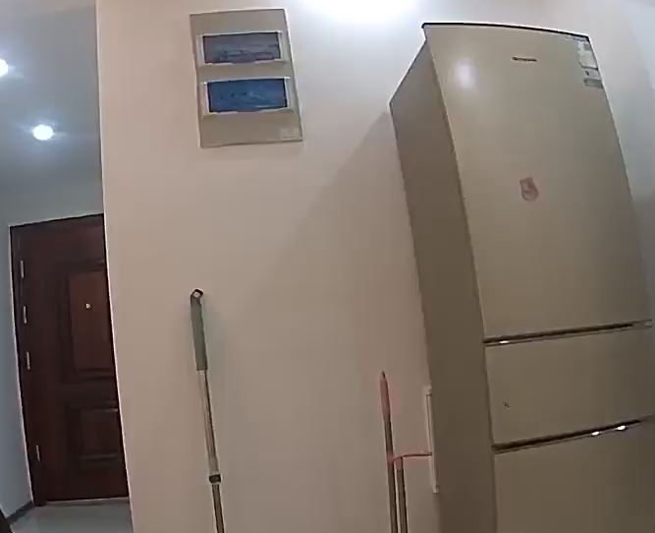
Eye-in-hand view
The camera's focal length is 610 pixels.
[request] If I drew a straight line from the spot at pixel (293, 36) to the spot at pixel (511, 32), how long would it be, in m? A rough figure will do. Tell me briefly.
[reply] Roughly 0.8 m.
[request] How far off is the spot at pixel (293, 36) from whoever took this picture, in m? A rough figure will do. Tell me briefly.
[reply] Depth: 2.0 m.
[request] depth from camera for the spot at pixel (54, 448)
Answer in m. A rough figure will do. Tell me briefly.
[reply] 4.0 m, roughly.
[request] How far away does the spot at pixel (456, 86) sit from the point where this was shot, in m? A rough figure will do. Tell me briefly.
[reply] It's 1.5 m away.
